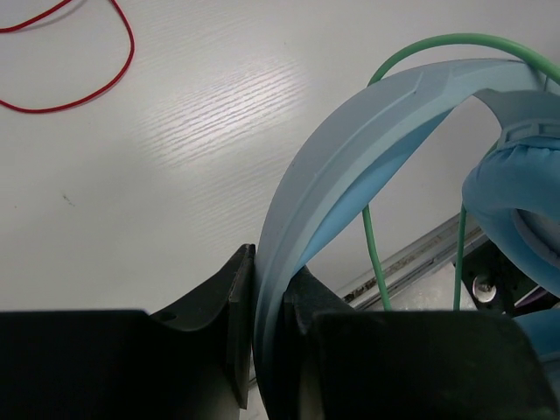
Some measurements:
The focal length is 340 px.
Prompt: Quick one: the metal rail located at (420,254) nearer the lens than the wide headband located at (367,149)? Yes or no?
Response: No.

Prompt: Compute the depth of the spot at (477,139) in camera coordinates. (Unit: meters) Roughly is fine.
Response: 0.38

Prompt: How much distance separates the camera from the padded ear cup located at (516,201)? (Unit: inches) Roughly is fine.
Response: 6

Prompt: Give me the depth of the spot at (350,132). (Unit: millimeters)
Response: 101

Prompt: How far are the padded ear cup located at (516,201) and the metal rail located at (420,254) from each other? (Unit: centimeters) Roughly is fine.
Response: 22

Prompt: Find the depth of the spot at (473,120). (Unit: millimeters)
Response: 384

